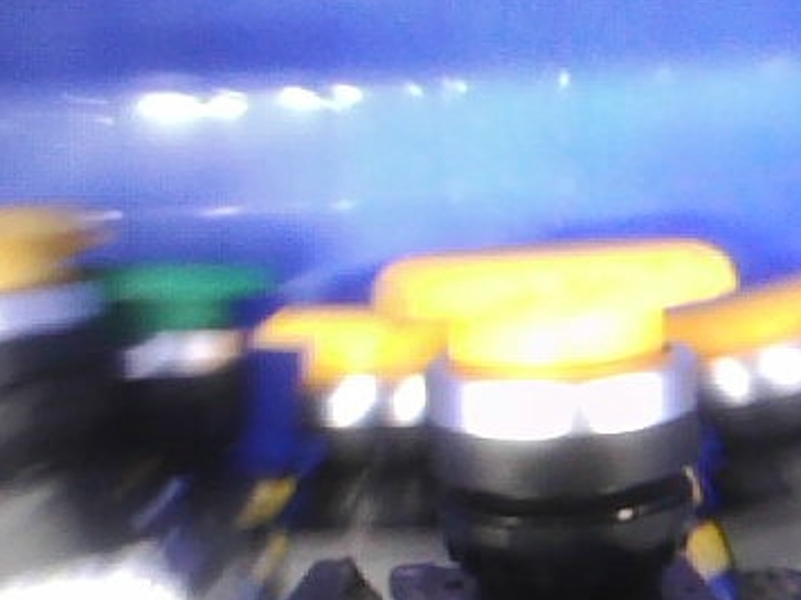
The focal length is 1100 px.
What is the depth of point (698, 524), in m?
0.20
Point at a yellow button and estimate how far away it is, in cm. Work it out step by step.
Location: (786, 308)
Opposite edges: (761, 287), (772, 342)
Span in the image = √((772 − 761)² + (342 − 287)²) = 56 px
True span ≈ 1.0 cm
Distance = focal length × true span / span in the image = 1100 × 1.0 / 56 = 19.6 cm
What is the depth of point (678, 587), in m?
0.12
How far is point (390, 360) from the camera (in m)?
0.20
